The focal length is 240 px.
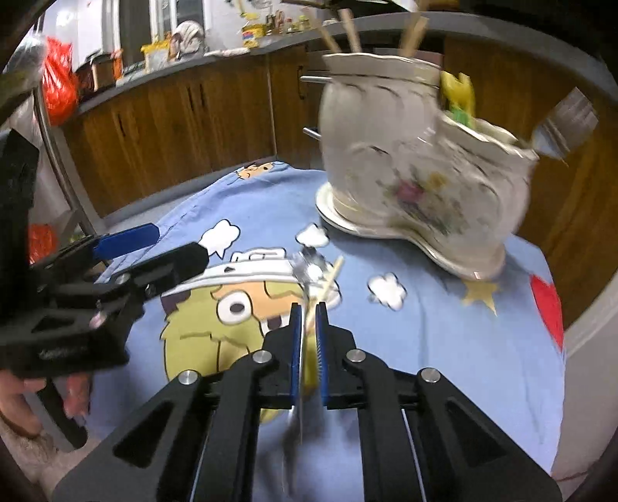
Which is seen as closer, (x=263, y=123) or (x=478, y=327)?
(x=478, y=327)

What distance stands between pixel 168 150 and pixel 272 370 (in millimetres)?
1368

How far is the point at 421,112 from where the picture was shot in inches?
4.62

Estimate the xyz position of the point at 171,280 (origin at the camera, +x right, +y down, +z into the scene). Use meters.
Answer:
(-0.063, 0.013, 0.099)

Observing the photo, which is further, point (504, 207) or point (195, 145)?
point (195, 145)

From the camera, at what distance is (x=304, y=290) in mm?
173

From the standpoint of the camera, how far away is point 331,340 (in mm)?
90

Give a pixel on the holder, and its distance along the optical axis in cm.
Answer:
[416,173], 13.7 cm

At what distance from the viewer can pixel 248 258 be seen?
0.20 m

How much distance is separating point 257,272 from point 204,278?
0.149 feet

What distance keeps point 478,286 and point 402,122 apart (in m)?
0.14

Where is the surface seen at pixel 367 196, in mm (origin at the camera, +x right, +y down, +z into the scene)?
(45, -41, 166)

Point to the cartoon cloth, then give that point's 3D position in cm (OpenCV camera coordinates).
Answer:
[425, 339], at (8.0, 5.8, 13.8)

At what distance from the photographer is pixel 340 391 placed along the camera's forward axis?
2.61 inches

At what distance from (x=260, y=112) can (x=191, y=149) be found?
0.44m

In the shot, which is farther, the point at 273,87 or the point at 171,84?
the point at 273,87

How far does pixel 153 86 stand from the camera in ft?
2.56

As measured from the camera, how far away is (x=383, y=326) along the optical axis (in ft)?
0.49

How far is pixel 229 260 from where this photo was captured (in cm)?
19.8
